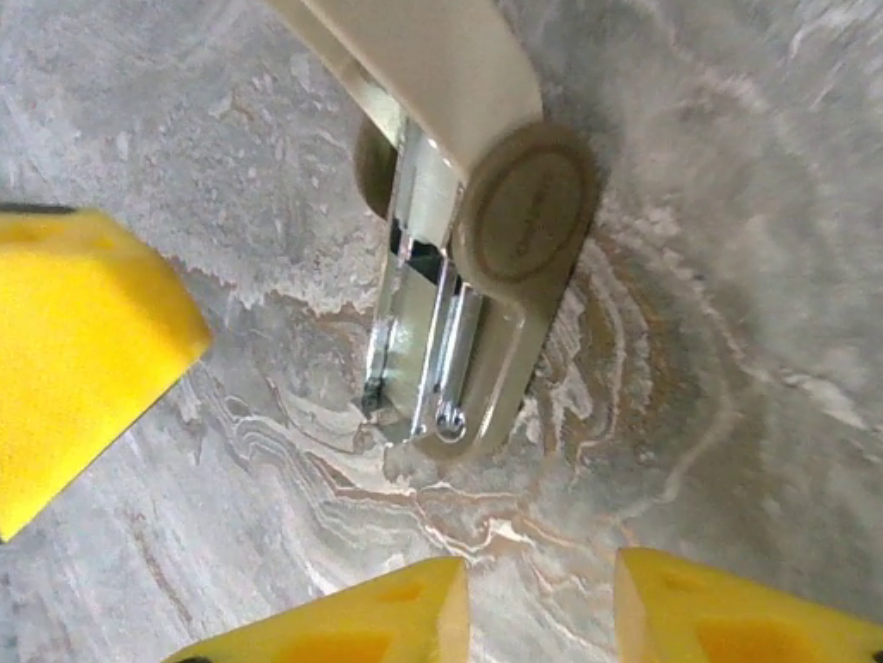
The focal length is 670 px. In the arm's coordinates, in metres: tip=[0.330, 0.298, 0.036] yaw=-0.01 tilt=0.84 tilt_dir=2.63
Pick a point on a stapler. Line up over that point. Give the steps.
Stapler: at (484, 190)
Spot straight below the gripper: (623, 544)
Error right in the image ~ -0.002 m
Error up in the image ~ 0.053 m
Image right, in the arm's axes = (cos(yaw), sin(yaw)) = (cos(-0.01), sin(-0.01)) = (1.000, -0.010)
Image up, in the arm's axes = (-sin(yaw), cos(yaw)) = (0.010, 1.000)
Move = error right * image right + error up * image up = -0.002 * (1.000, -0.010) + 0.053 * (0.010, 1.000) = (-0.001, 0.053) m
Target = tip + move = (0.330, 0.298) + (-0.001, 0.053) = (0.329, 0.351) m
Distance to move = sqrt((-0.001)**2 + 0.053**2) = 0.053 m
Lined up before the move (within 0.02 m)? 0.053 >= 0.02, so no
